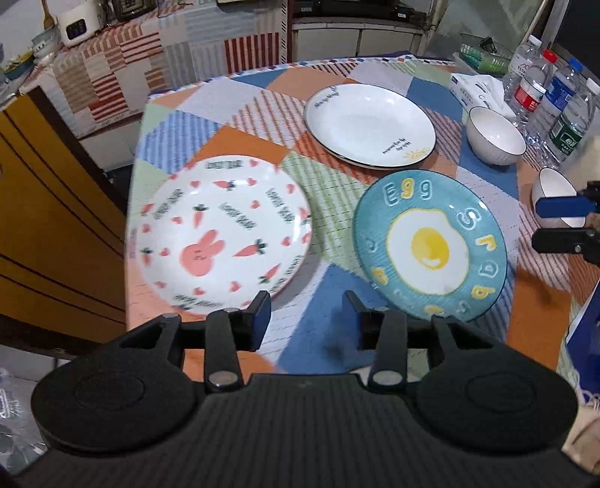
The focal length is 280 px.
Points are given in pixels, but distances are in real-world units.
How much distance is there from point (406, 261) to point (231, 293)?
19.4cm

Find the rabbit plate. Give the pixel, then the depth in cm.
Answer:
(221, 236), 30.9 cm

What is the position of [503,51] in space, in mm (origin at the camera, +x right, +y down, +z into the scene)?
(525, -473, 473)

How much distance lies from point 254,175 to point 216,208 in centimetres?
6.1

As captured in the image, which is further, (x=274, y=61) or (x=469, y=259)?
(x=274, y=61)

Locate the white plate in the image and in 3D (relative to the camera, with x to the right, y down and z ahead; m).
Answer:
(371, 124), at (0.106, -0.169, 0.411)

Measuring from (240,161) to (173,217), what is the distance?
10.8 centimetres

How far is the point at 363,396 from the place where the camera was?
0.055 meters

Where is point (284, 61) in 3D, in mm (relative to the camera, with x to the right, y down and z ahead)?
(-89, -810, 1152)

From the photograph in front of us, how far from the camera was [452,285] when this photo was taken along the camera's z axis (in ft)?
0.928

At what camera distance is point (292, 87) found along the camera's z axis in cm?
47.0

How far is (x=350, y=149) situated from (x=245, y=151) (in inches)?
5.84

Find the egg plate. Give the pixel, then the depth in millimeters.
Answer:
(431, 244), 310 millimeters

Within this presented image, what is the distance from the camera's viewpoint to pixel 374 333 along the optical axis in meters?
0.097

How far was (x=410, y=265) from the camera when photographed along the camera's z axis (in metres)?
0.298

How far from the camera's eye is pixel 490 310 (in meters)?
0.272

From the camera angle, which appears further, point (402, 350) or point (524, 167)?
point (524, 167)

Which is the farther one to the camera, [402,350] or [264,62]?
[264,62]

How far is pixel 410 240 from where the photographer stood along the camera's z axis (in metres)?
0.315

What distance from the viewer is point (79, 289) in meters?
0.365
